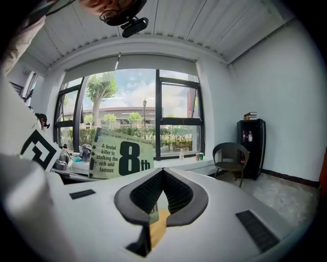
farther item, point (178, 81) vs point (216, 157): point (178, 81)
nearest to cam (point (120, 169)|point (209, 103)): point (120, 169)
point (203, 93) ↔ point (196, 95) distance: 18 cm
